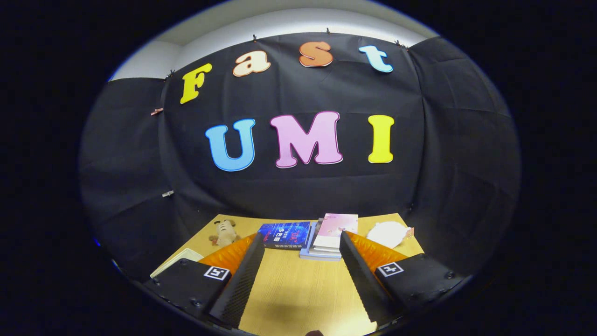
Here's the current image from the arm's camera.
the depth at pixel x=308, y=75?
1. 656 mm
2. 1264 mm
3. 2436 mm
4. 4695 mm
1.
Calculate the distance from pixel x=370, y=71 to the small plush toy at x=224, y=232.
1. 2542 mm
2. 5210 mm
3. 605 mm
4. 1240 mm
4.
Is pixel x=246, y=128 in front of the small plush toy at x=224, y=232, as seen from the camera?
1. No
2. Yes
1.
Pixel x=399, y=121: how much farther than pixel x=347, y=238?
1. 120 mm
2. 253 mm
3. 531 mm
3.
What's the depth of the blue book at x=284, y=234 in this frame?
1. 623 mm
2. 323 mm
1.
